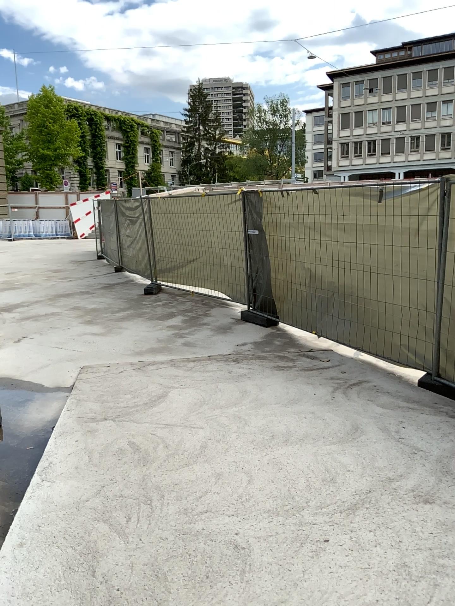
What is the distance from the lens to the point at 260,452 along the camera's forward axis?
3348 millimetres

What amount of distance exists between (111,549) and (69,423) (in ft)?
5.82

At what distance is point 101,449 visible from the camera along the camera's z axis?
11.3 ft

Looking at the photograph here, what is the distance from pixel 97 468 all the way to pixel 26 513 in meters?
0.57

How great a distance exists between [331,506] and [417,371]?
2700 mm

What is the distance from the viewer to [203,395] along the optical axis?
14.9 ft

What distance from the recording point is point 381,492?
2.81 m

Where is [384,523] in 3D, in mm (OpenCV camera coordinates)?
(774, 1106, 2514)

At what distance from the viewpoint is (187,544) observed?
2.36 metres

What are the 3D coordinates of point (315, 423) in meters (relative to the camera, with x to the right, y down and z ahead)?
(0.66, 0.93, 3.82)

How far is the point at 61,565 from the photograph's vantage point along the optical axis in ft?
7.32

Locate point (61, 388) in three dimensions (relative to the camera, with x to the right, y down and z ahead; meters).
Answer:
(-1.59, 0.83, 4.81)

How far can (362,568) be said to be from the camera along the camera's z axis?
7.17ft

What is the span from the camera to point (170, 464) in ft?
10.5

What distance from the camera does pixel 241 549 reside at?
232 cm

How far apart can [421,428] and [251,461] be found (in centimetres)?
135
